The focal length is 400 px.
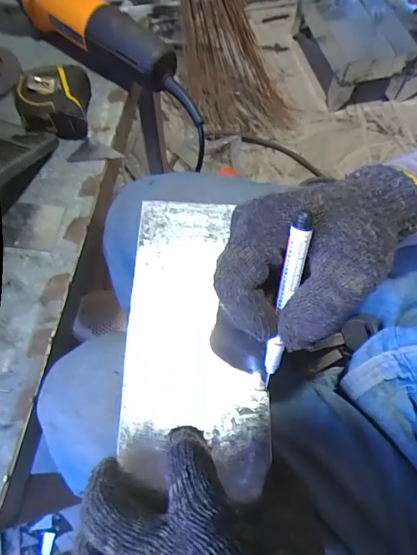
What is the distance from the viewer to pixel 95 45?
0.472m

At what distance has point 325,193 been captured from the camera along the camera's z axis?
0.237 meters

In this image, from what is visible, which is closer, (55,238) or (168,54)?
(55,238)

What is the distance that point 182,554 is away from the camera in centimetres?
18.5

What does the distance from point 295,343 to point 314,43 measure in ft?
4.671

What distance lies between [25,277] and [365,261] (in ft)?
1.042

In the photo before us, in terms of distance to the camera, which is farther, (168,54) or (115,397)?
(168,54)

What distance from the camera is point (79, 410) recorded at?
271 mm

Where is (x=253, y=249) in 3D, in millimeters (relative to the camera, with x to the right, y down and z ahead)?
(24, -15, 217)

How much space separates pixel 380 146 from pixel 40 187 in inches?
40.63

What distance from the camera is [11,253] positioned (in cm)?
40.3

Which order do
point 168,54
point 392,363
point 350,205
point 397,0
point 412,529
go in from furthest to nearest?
point 397,0, point 168,54, point 392,363, point 412,529, point 350,205

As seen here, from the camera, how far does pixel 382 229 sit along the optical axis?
22.6 centimetres

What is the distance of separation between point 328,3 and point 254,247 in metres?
1.439

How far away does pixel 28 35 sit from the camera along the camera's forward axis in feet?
1.737

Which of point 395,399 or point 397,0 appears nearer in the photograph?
point 395,399

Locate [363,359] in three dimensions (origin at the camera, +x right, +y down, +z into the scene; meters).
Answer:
(0.121, 0.064, 0.315)

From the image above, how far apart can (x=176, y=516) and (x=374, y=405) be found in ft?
0.584

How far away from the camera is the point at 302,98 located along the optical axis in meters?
1.252

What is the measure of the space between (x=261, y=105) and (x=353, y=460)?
115.4cm

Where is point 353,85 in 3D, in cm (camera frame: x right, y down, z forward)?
(40.9, -54.2, 113.7)

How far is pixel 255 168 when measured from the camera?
1.122 m

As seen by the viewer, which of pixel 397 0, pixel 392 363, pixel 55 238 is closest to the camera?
pixel 392 363
